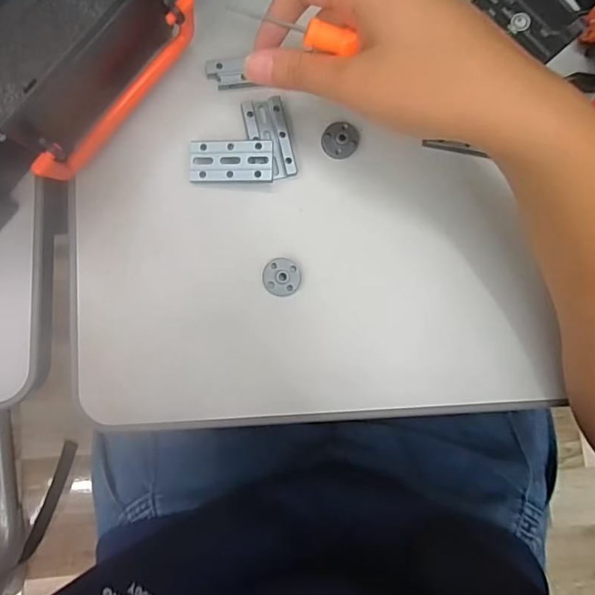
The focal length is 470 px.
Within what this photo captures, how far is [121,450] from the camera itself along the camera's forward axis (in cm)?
42.3

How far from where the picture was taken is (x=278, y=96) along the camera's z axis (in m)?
0.266

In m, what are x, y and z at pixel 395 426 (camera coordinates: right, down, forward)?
(0.085, 0.113, 0.467)

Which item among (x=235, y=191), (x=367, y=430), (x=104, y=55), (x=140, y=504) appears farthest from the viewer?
(x=367, y=430)

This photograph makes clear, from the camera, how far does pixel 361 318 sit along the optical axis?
0.289 m

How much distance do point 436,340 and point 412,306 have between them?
0.024m

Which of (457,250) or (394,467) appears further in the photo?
(394,467)

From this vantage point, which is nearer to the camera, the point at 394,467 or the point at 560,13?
the point at 560,13

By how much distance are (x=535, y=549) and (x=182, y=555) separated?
33.6cm

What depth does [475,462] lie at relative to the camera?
1.509ft

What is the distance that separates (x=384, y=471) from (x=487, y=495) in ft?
0.303

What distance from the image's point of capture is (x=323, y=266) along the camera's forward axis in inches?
11.25

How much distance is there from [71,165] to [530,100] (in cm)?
21.9

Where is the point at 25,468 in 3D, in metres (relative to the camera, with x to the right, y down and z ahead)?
(-0.484, 0.300, 0.823)

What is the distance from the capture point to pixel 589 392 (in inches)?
10.93

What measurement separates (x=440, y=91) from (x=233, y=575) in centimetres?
26.5

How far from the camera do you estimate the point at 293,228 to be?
0.280m

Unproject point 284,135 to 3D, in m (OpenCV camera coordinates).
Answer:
(-0.008, -0.096, 0.269)

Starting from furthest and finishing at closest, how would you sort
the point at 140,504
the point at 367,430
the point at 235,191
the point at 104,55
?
the point at 367,430
the point at 140,504
the point at 235,191
the point at 104,55

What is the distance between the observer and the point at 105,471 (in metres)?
0.436

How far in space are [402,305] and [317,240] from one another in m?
0.062

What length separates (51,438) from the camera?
0.840 metres
